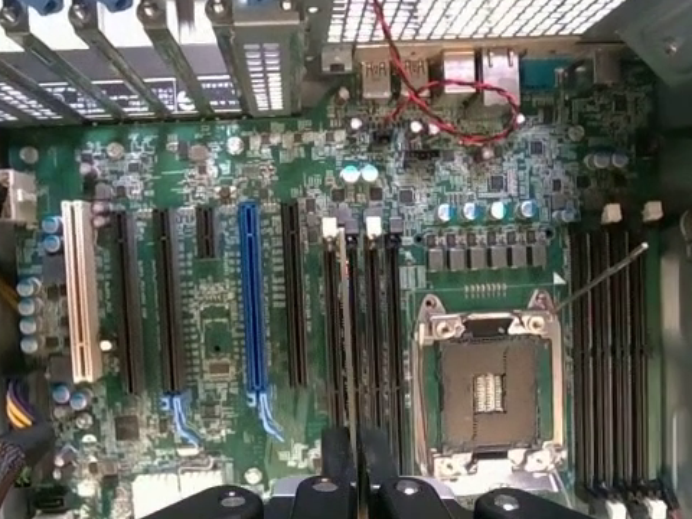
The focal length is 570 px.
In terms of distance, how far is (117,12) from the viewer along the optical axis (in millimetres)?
169

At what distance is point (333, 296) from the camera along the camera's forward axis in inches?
11.14

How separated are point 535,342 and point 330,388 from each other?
0.351ft

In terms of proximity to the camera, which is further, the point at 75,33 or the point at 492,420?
the point at 492,420

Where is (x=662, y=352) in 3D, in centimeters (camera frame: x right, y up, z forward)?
(16.4, -4.9, 30.2)

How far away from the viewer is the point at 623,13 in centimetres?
23.5

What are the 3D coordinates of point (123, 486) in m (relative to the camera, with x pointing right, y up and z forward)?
(-0.113, -0.116, 0.276)

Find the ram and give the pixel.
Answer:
(351, 351)

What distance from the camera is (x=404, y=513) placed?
0.322 feet

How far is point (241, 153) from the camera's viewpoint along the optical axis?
28.3cm

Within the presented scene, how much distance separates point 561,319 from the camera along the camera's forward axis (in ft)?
0.98

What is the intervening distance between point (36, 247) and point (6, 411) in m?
0.08

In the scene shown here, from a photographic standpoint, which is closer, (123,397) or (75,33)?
(75,33)

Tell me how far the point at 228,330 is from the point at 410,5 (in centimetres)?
16.8

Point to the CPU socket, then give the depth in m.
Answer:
[490,397], 0.292 m

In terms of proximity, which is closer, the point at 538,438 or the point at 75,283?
the point at 75,283

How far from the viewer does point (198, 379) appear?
0.919ft

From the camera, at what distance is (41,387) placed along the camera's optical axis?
0.26 m

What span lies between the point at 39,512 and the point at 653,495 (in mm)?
310
